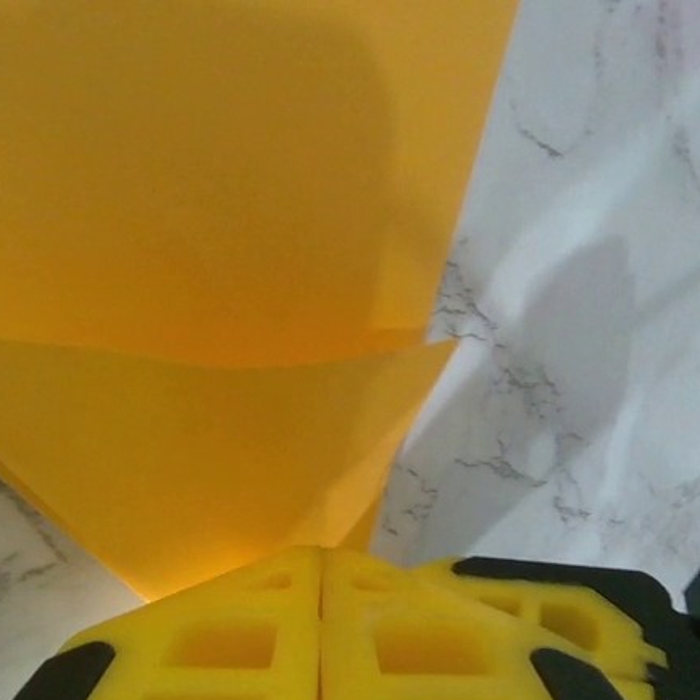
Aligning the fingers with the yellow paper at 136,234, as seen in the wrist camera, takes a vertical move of 50 mm up.
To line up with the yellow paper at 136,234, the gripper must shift left.
